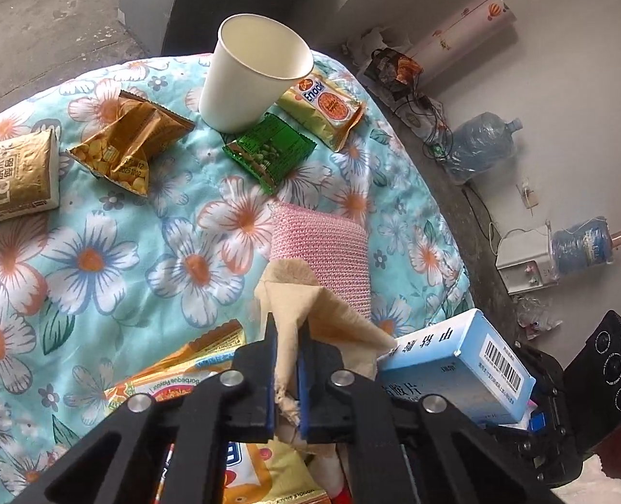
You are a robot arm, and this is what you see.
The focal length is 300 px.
estimated depth of the floral-covered table at (94, 256): 14.8 centimetres
distance the spot at (388, 461) to the crumpled tan cloth at (335, 324): 7.8 centimetres
camera-to-white paper cup at (258, 83) distance: 16.6 centimetres
camera-to-yellow snack packet at (325, 109) distance: 27.4 centimetres
further back: the green packet at (270, 150) or the crumpled tan cloth at (335, 324): The green packet
dist the white paper cup at (258, 83) to the green packet at (270, 150): 6.6 centimetres
